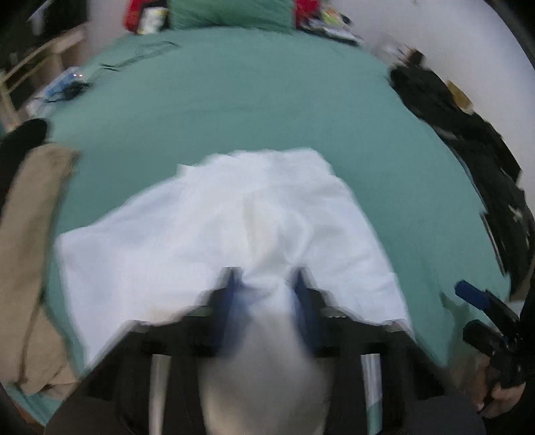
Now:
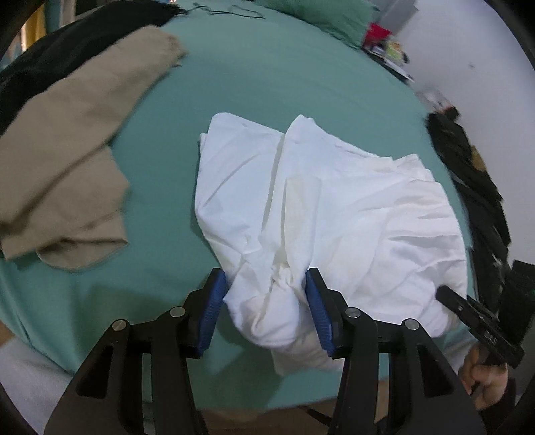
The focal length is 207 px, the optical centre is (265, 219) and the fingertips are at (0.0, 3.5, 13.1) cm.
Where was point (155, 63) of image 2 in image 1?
[44, 198]
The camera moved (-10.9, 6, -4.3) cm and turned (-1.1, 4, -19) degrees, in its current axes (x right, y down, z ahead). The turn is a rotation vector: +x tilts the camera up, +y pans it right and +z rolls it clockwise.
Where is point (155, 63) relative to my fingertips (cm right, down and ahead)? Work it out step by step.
Match in image 1: (44, 198)
Lens distortion: too large to triangulate
Estimated depth ≈ 14.5 cm
Right of the camera ≈ -11.3 cm
Down from the camera ≈ -16.2 cm
Offset = (right, down, depth) - fingertips = (-11.3, -16.2, 14.5) - (0.0, 3.5, 13.1) = (-11.3, -19.7, 1.4) cm
Between the fingers? no
